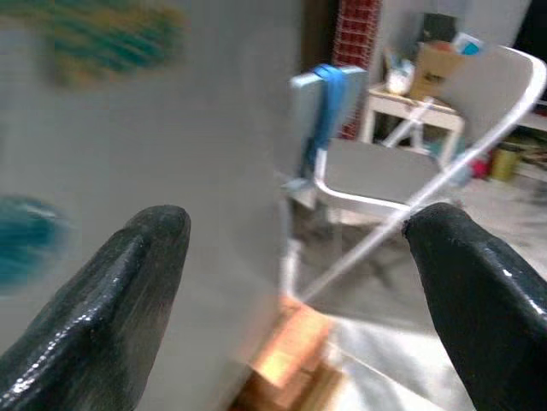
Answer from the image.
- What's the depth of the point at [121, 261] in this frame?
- Somewhere near 67 mm.
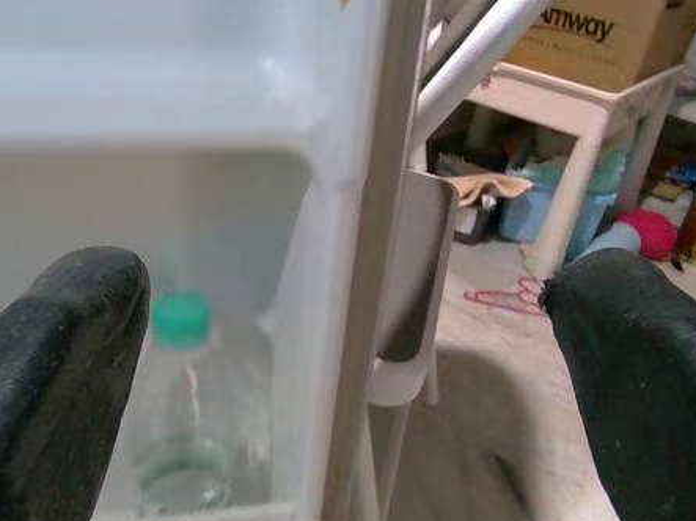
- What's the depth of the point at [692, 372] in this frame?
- Somewhere near 71 mm.
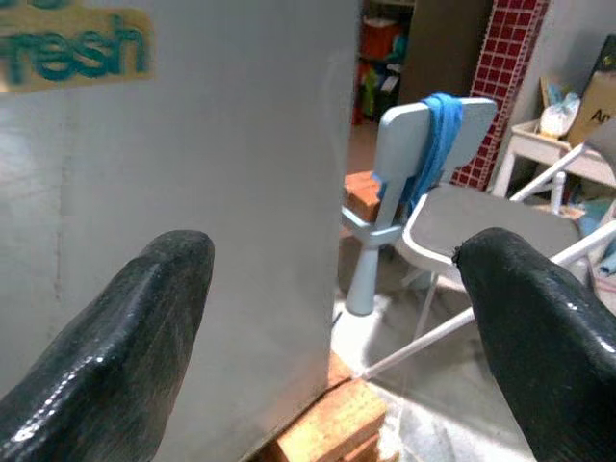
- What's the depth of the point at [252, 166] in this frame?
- Somewhere near 383 mm.
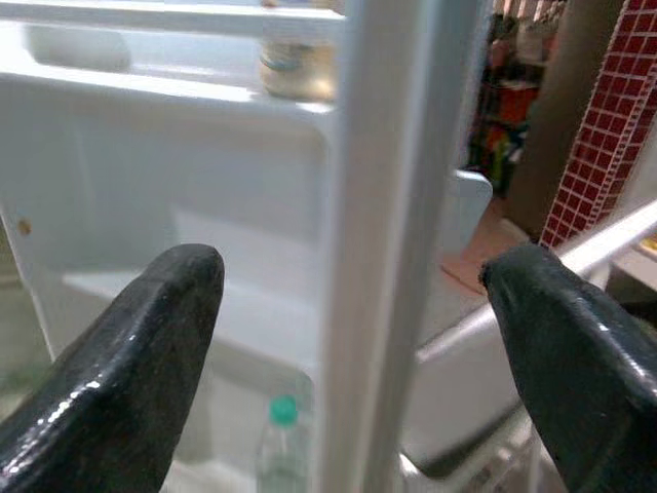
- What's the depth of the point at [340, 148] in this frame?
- Somewhere near 214 mm.
